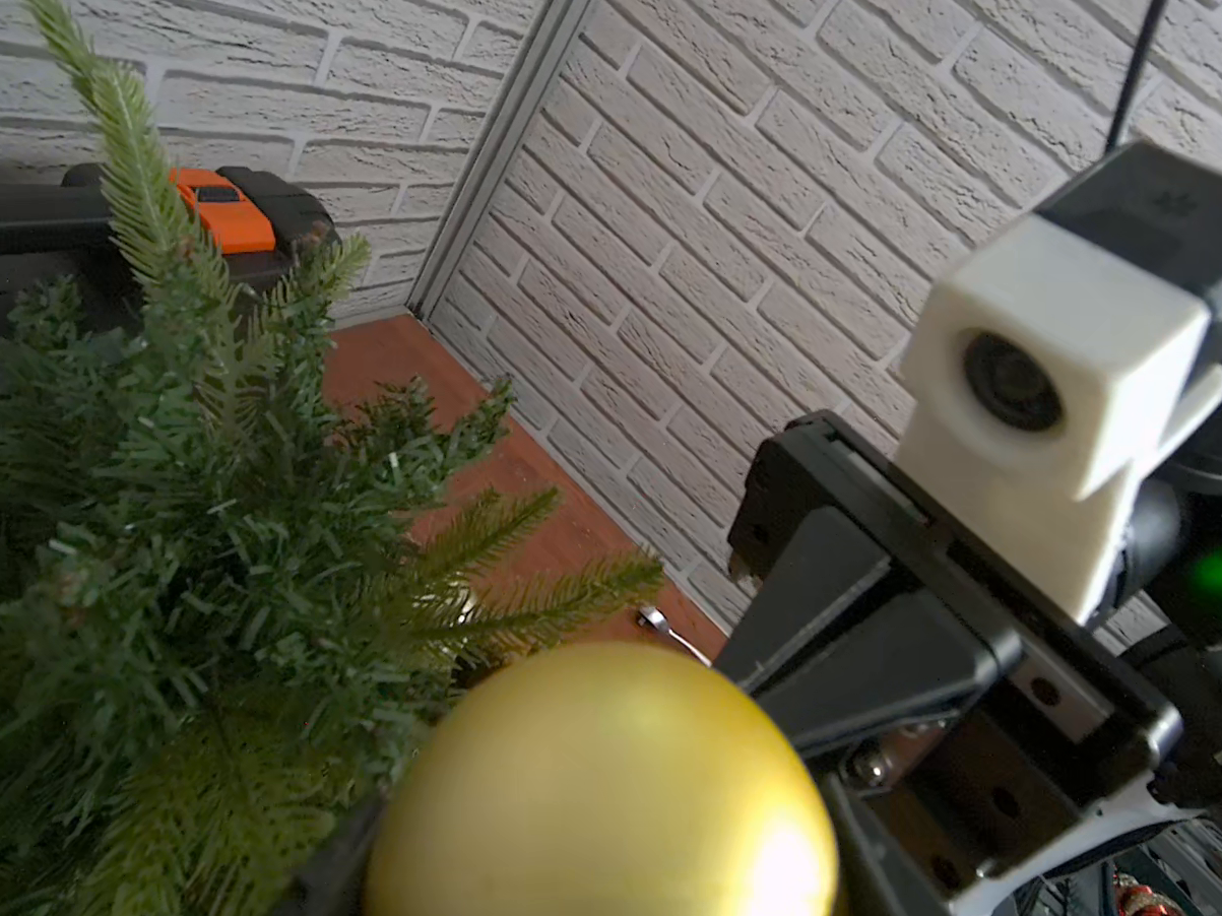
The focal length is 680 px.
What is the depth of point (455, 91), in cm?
73.2
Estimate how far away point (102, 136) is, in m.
0.184
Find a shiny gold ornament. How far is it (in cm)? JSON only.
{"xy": [606, 863], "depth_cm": 7.0}
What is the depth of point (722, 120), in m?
0.742
